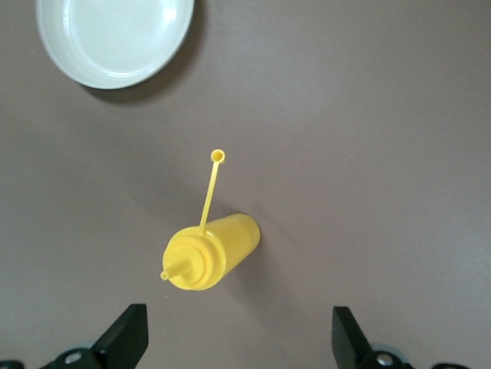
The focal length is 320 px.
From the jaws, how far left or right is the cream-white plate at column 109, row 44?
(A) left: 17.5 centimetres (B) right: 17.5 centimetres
(A) left: 17.5 centimetres
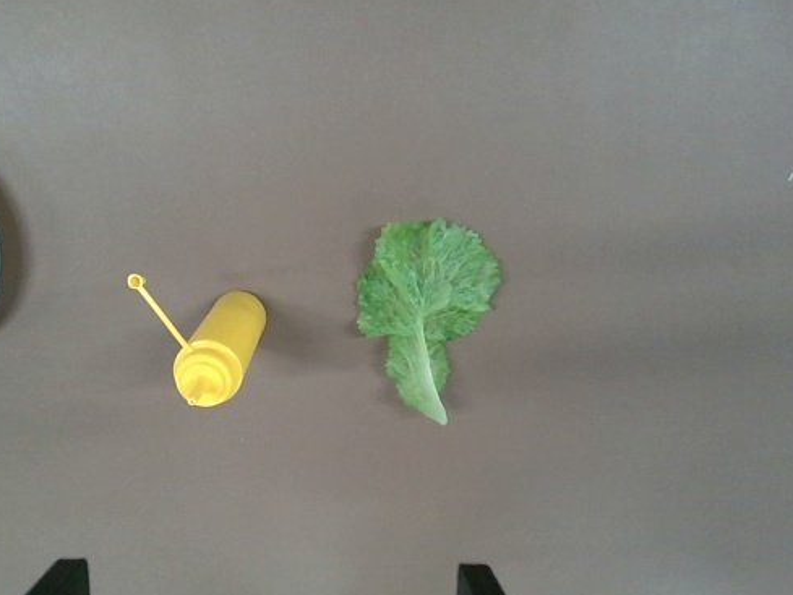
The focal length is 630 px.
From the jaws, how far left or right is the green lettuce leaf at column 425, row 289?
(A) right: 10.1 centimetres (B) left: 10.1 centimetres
(A) right: 10.1 centimetres
